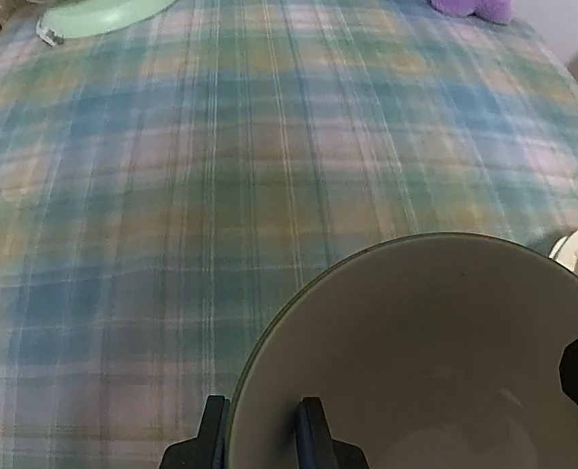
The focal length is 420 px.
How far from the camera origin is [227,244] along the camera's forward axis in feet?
0.796

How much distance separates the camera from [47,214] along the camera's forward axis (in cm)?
24.8

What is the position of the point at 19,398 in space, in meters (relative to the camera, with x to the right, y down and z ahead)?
(-0.150, 0.086, 0.183)

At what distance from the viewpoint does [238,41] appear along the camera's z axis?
0.361m

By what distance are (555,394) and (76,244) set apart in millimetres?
261

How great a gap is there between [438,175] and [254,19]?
0.809 feet

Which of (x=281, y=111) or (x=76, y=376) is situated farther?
(x=281, y=111)

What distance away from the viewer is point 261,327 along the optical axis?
217mm

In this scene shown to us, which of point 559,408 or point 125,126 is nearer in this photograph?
point 559,408

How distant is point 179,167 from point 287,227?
0.086 m

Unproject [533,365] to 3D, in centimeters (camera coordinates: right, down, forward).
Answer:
(8.5, 4.1, 12.0)

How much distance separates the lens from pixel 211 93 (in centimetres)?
31.6

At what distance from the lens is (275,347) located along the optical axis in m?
0.104

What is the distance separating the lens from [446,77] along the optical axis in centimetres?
35.6

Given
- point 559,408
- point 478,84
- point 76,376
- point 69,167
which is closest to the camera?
point 559,408

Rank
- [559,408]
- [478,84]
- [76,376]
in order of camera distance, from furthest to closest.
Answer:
[478,84], [76,376], [559,408]

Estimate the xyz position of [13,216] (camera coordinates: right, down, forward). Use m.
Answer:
(-0.192, -0.020, 0.246)

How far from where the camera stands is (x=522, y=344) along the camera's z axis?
0.122 m

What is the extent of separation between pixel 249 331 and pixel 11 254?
0.551ft

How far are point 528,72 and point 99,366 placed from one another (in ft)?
1.618

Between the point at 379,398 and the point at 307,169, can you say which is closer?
the point at 379,398

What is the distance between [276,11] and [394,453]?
417 millimetres

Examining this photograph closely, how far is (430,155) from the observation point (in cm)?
29.6
